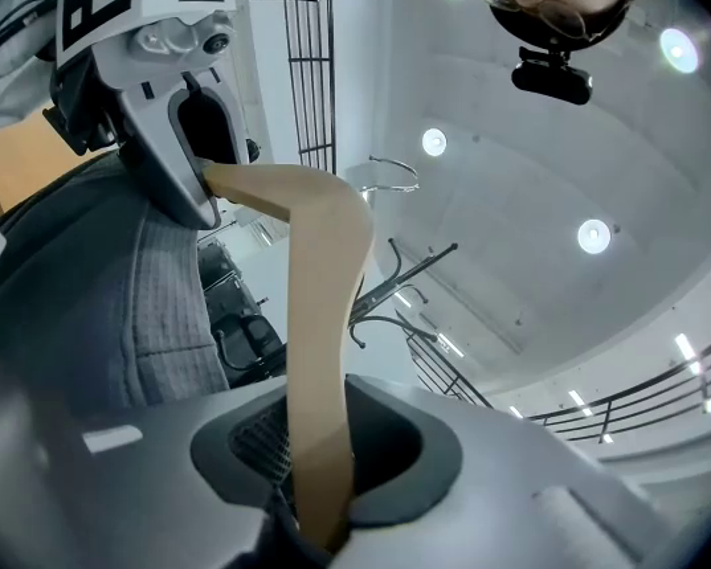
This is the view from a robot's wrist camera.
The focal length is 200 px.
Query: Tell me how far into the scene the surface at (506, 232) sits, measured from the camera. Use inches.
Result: 152.3 in
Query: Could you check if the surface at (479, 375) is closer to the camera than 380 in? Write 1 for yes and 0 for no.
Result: 1
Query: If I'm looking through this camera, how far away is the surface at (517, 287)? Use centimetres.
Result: 419.5 cm
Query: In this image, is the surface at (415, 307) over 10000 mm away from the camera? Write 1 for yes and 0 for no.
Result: 0
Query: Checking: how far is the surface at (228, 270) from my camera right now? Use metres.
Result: 2.789 m
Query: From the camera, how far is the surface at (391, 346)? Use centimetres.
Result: 277.9 cm
